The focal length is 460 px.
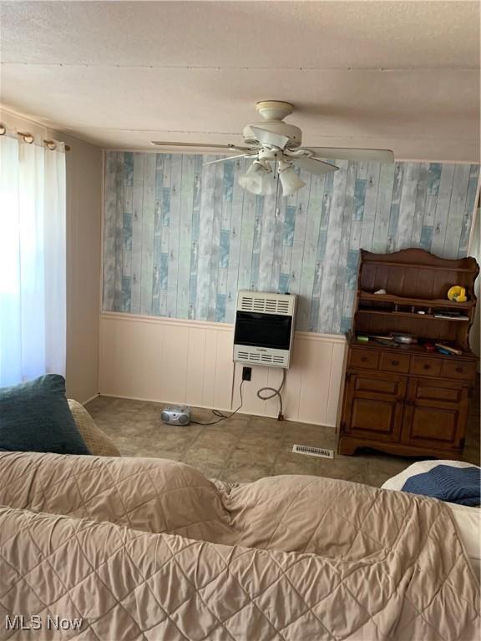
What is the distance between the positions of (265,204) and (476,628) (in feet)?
11.4

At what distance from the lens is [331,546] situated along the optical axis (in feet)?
3.99

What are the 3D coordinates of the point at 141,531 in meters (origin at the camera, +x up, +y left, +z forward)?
(-0.55, 0.26, 1.21)

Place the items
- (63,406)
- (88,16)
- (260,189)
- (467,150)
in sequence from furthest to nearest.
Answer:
(467,150) > (260,189) > (63,406) > (88,16)

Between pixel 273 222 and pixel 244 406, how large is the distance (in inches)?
67.7

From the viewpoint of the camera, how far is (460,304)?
11.7 ft

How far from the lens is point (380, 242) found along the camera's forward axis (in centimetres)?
390

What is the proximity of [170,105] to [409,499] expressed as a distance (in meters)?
2.29

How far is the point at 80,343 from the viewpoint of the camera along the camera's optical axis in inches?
165

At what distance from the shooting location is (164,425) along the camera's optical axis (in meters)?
3.99

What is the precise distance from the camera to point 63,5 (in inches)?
58.2

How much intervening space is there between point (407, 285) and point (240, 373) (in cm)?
165

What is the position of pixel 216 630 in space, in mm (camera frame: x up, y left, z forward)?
(-721, 55, 1075)

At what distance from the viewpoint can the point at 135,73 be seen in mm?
2064

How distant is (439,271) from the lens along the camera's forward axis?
376 centimetres

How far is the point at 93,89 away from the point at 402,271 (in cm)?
267

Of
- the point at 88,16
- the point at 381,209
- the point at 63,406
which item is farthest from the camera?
the point at 381,209

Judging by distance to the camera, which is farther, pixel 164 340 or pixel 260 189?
pixel 164 340

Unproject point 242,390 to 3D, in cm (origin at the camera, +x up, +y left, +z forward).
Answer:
(-65, -2, 433)

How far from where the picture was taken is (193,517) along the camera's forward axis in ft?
4.30

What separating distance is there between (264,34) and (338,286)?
2.66m

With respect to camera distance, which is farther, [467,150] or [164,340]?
[164,340]

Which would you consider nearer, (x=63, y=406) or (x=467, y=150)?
(x=63, y=406)
